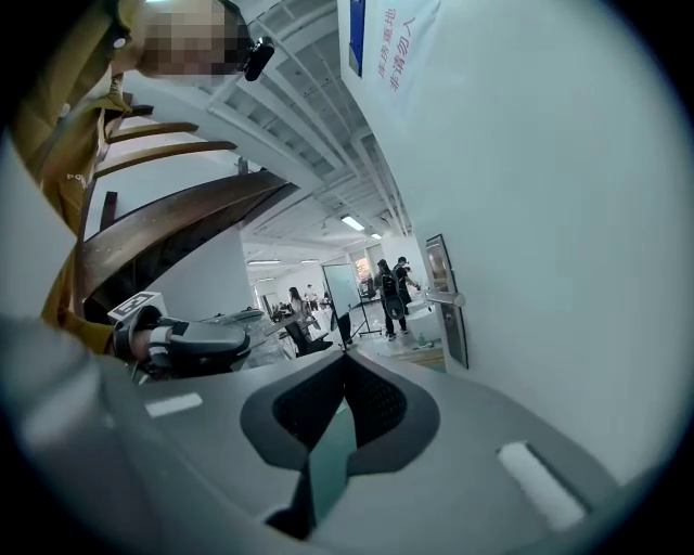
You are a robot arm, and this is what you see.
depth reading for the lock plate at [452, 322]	35 centimeters.
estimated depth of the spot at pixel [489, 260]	21 centimeters.
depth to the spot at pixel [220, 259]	199 centimeters.
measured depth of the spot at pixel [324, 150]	129 centimeters.
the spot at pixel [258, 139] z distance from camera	98 centimeters.
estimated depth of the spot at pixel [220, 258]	199 centimeters.
